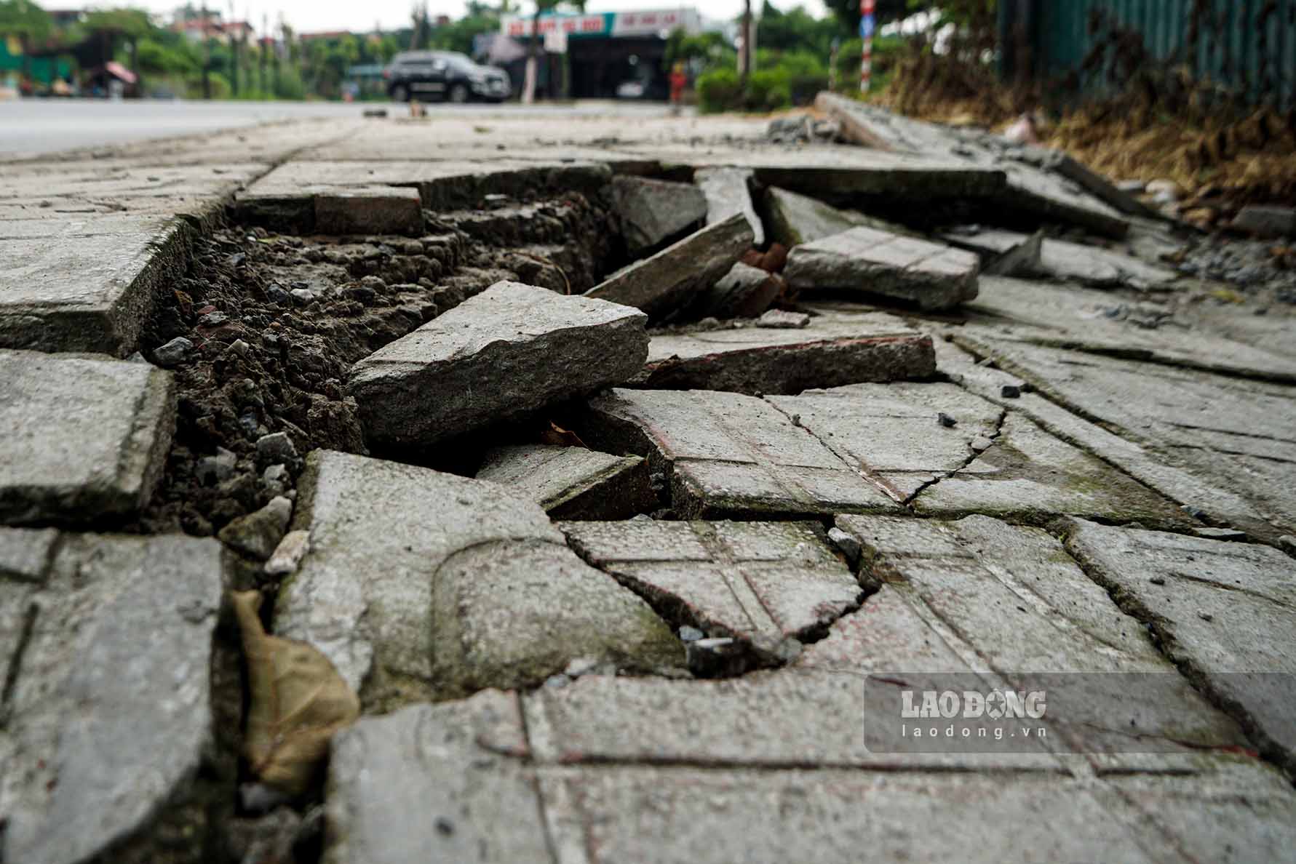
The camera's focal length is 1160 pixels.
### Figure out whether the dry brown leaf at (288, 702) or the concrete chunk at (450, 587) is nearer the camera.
The dry brown leaf.

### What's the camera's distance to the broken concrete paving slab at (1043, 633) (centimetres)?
Approximately 73.4cm.

